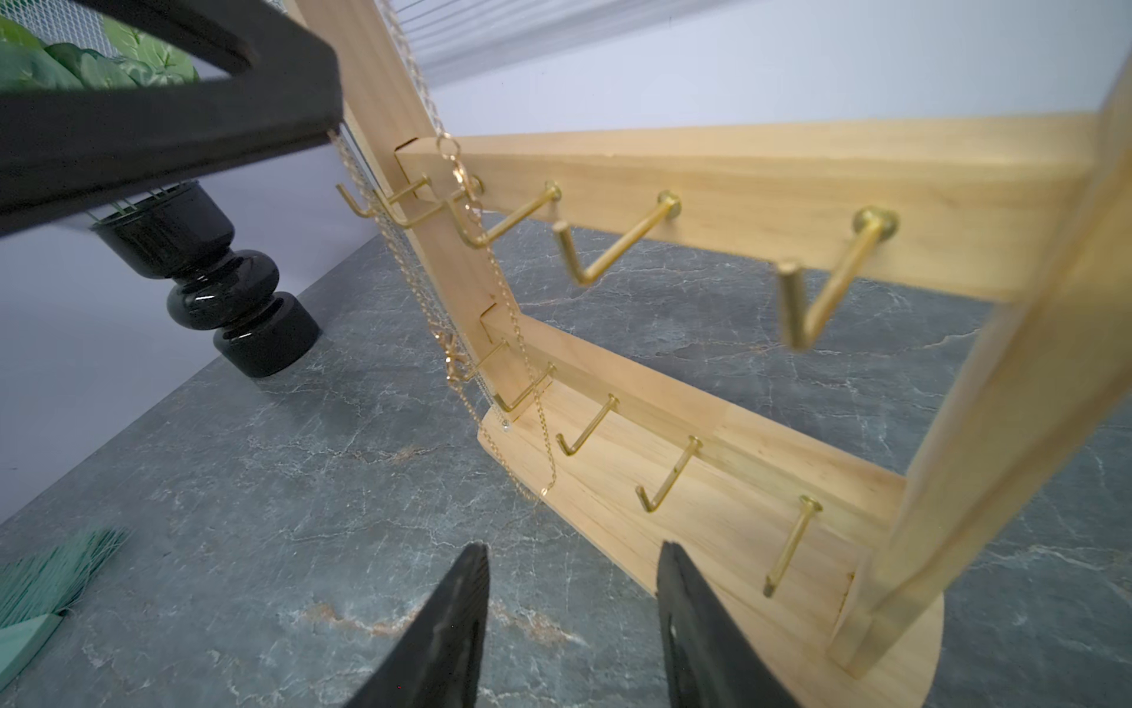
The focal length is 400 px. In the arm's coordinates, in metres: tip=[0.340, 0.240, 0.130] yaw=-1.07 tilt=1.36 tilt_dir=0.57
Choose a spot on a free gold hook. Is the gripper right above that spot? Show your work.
Free gold hook: pixel (666, 210)
Going straight down, the gripper lands at: (655, 697)
Gap right in the picture ~ 0.040 m
Gap up in the picture ~ 0.046 m
Picture right, in the arm's axes = (cos(yaw), sin(yaw)) = (cos(-1.07), sin(-1.07)) = (0.480, -0.877)
Picture up, in the arm's axes = (-sin(yaw), cos(yaw)) = (0.877, 0.480)
Move = gap right * picture right + gap up * picture up = 0.040 * (0.480, -0.877) + 0.046 * (0.877, 0.480) = (0.060, -0.013) m
Target = tip + move = (0.340, 0.240) + (0.060, -0.013) = (0.400, 0.227) m
Distance to move = sqrt(0.060**2 + (-0.013)**2) = 0.061 m
Lined up (within 0.02 m)? 0.061 >= 0.02, so no
